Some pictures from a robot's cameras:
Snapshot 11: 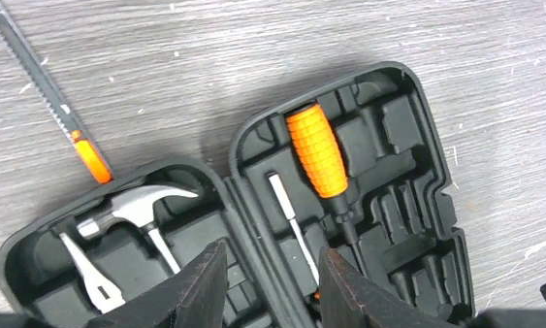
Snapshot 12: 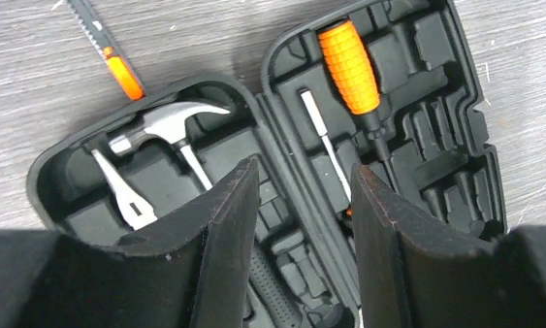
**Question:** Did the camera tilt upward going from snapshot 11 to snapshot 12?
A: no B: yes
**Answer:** A

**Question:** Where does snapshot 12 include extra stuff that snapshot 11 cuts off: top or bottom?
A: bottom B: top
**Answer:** A

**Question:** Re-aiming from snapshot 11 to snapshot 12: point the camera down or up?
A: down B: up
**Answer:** A

